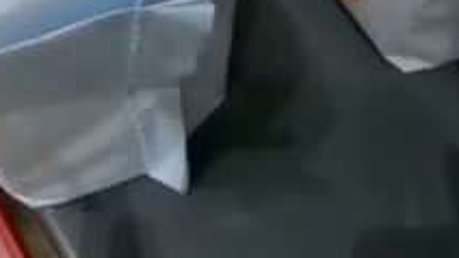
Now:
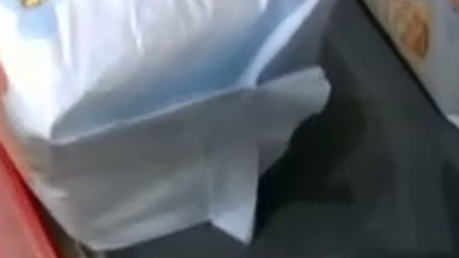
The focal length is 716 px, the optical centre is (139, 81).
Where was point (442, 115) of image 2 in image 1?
[382, 57]
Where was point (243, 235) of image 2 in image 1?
[179, 185]
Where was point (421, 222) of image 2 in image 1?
[361, 161]
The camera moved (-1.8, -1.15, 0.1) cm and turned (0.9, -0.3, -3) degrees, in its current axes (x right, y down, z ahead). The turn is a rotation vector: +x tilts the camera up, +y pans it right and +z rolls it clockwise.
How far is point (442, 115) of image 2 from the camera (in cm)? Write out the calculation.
In image 1: (382, 57)
Lens distortion: small
With the camera's turn undone = (382, 57) rotated by (-0.9, 0.3, 3) degrees = (387, 81)
Shift in x = 387 - 442 = -55 px
Pixels from centre = 387 - 139 = 248 px
Depth = (focal length * move right - pixels from centre * move ahead) / shift = (716 * (-1.8) - 248 * 0.1) / (-55) = (-1288.8 - 24.8) / (-55) = -1313.6 / (-55) = 23.9 cm
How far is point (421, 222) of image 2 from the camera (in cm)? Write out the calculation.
In image 1: (361, 161)
Lens distortion: small
With the camera's turn undone = (361, 161) rotated by (-0.9, 0.3, 3) degrees = (361, 184)
Shift in x = 361 - 421 = -60 px
Pixels from centre = 361 - 139 = 222 px
Depth = (focal length * move right - pixels from centre * move ahead) / shift = (716 * (-1.8) - 222 * 0.1) / (-60) = (-1288.8 - 22.2) / (-60) = -1311 / (-60) = 21.9 cm
